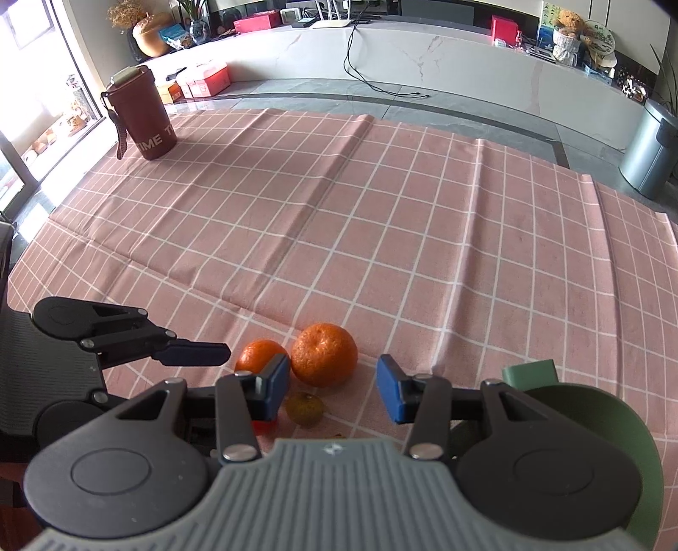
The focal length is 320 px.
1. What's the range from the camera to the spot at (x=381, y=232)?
0.298m
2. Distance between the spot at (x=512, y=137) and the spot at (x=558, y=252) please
1.066m
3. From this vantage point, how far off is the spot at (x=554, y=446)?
0.050m
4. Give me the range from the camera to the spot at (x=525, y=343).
0.223m
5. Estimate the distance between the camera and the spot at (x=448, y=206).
0.308m
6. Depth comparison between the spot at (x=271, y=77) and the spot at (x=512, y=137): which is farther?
The spot at (x=271, y=77)
